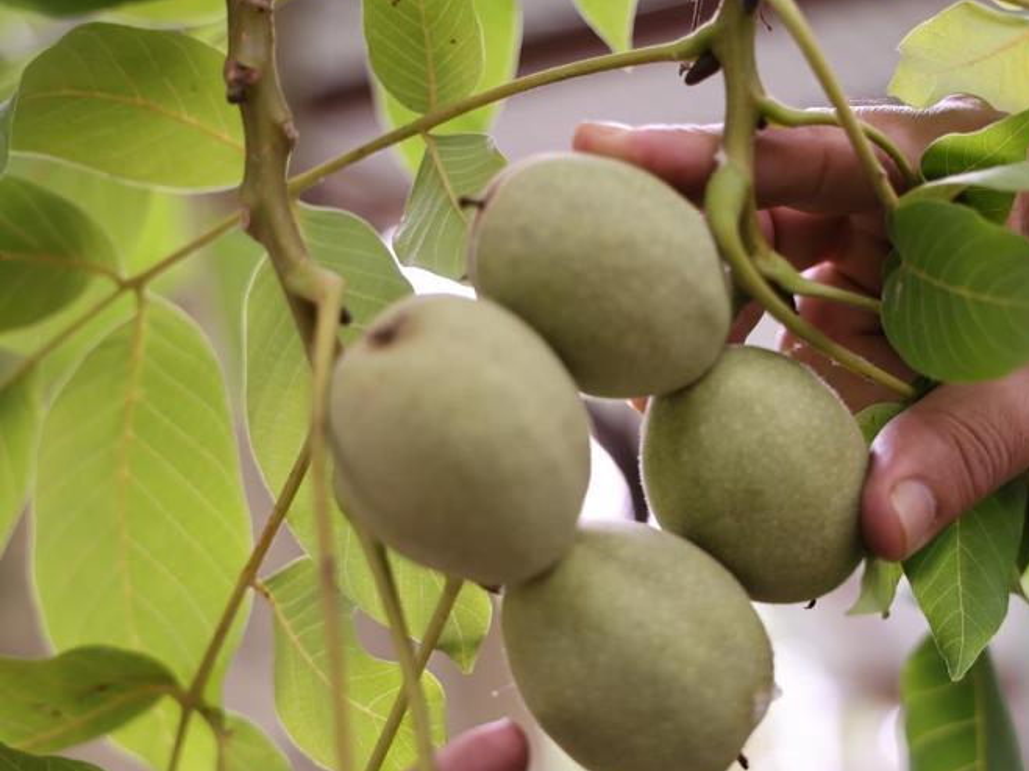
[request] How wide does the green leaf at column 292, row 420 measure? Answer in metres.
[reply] Roughly 0.048 m.
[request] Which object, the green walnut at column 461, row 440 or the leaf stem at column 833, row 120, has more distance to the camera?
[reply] The leaf stem.
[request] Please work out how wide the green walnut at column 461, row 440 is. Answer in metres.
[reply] Roughly 0.039 m.
